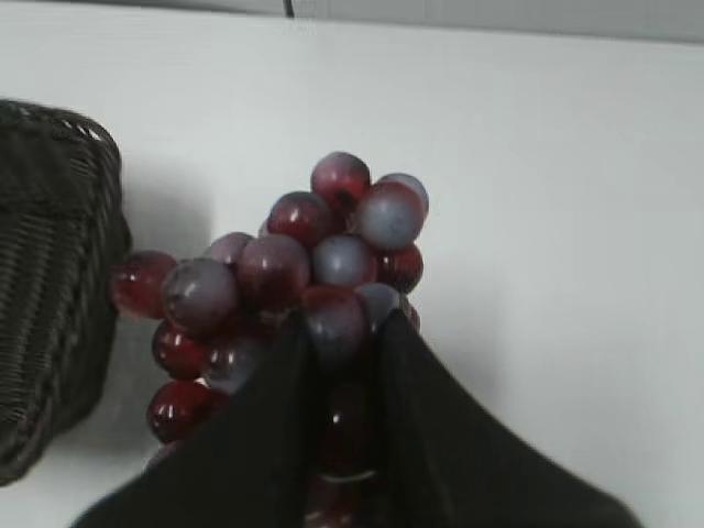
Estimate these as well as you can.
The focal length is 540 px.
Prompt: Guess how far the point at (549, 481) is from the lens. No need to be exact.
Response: 6 centimetres

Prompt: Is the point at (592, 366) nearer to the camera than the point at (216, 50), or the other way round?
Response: The point at (592, 366)

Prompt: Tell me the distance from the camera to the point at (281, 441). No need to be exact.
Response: 7 centimetres

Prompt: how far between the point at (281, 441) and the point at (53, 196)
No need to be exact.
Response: 36 centimetres

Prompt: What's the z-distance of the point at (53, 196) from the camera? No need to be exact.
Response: 37 centimetres

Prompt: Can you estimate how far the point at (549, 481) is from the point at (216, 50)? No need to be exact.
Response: 44 centimetres

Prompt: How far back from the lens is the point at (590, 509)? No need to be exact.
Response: 6 centimetres

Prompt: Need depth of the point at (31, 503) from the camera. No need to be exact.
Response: 35 centimetres

